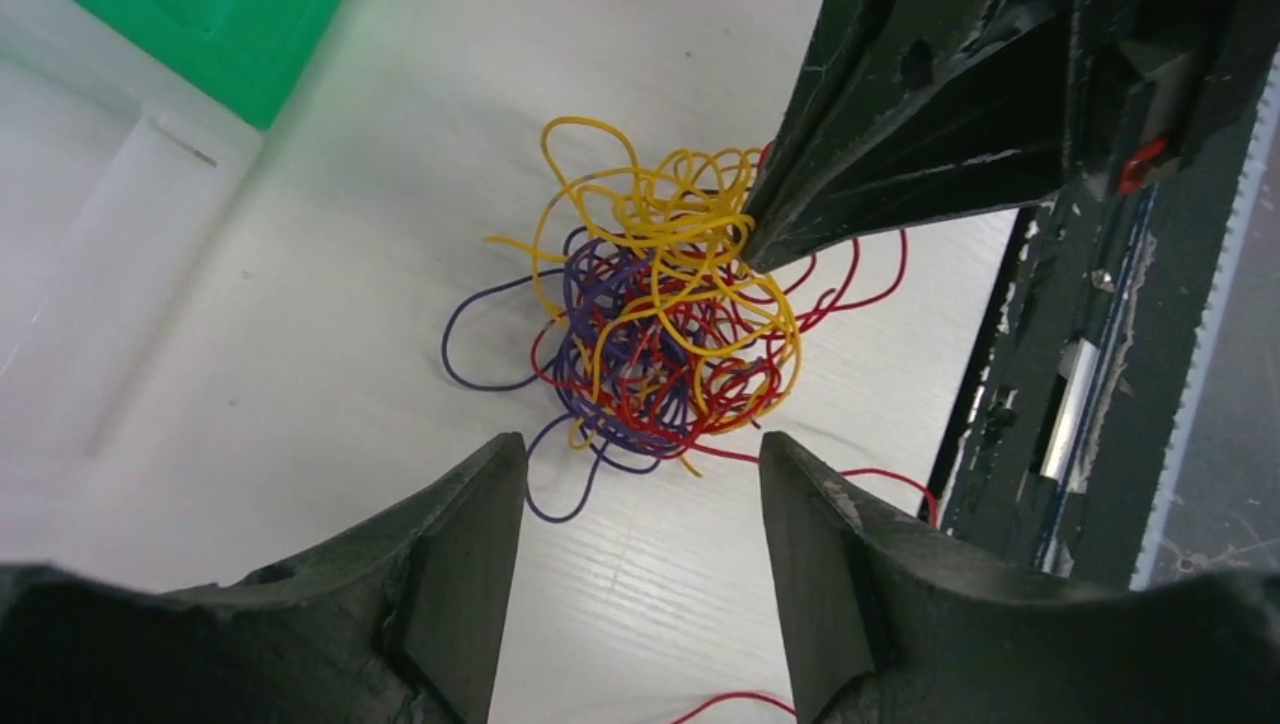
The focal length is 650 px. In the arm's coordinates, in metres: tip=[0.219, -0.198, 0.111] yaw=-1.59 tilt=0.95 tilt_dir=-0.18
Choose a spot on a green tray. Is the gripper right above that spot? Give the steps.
Green tray: at (233, 44)
Going straight down, the gripper lands at: (586, 427)
Gap right in the picture ≈ -0.107 m
Gap up in the picture ≈ 0.113 m
Picture right, in the arm's axes = (cos(yaw), sin(yaw)) = (cos(-1.59), sin(-1.59)) = (-0.019, -1.000)
Picture up, in the arm's axes = (-sin(yaw), cos(yaw)) = (1.000, -0.019)
Move = gap right · picture right + gap up · picture up = -0.107 · (-0.019, -1.000) + 0.113 · (1.000, -0.019) = (0.115, 0.105) m
New position = tip + move = (0.219, -0.198) + (0.115, 0.105) = (0.334, -0.093) m
Distance to move = √(0.115² + 0.105²) = 0.156 m
Lined up (within 0.02 m)? 0.156 ≥ 0.02, so no
